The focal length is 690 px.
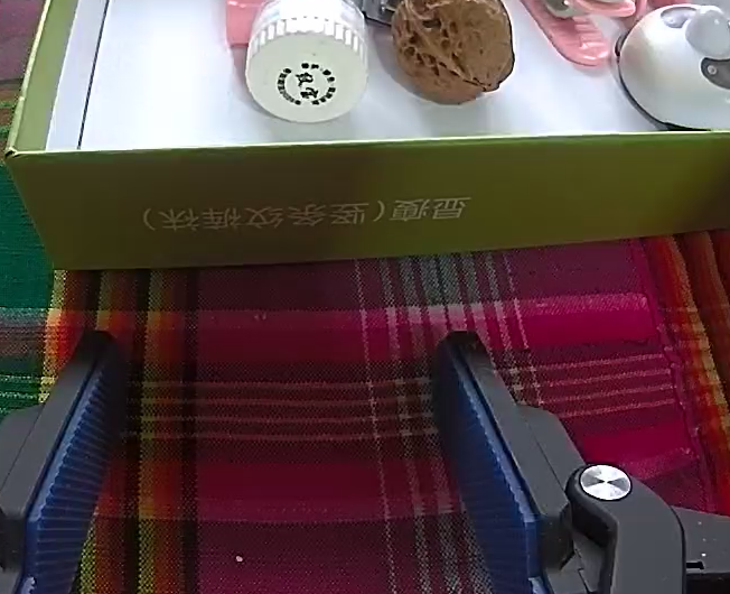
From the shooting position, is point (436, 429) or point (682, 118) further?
point (682, 118)

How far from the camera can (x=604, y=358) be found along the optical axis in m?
0.137

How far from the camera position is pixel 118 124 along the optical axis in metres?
0.150

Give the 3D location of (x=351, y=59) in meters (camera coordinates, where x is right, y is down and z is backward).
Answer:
(-0.002, -0.050, -0.142)

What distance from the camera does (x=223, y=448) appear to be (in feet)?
0.396

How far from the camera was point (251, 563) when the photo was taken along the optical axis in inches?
4.38

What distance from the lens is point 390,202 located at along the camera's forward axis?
124 mm

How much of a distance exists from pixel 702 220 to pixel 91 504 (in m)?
0.138

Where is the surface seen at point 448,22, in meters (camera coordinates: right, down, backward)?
(0.020, -0.060, -0.146)

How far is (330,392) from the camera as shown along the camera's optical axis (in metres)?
0.128

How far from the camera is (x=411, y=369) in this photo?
0.132 meters

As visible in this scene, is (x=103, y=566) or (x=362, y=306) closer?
(x=103, y=566)

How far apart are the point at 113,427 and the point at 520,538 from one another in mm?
71

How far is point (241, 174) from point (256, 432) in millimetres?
46

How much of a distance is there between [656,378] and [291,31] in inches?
4.15

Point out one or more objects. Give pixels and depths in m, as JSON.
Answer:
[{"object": "shallow green box", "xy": [459, 196], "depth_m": 0.125}, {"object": "white dome", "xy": [694, 70], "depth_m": 0.157}, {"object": "white cap", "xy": [307, 59], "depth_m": 0.140}]

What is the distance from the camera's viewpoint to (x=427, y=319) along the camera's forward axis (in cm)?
13.8
